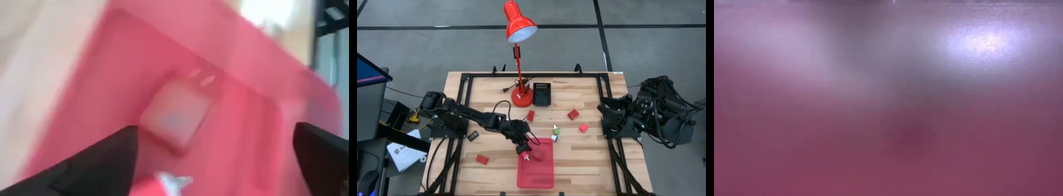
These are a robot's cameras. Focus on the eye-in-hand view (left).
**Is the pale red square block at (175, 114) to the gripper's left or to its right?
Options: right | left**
left

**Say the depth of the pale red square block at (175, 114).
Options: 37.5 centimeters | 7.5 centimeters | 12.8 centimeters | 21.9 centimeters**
21.9 centimeters

